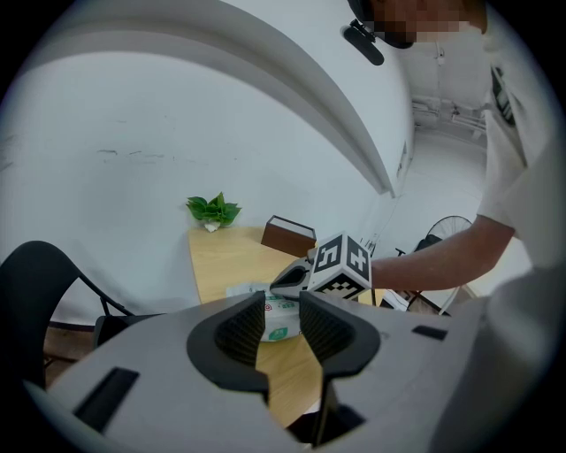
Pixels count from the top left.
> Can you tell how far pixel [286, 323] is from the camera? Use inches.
8.8in.
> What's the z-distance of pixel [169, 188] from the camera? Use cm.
38.3cm.
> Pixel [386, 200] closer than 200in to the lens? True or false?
True.
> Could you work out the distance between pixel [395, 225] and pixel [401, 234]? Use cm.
22.3cm.
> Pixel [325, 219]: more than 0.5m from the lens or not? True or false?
True.
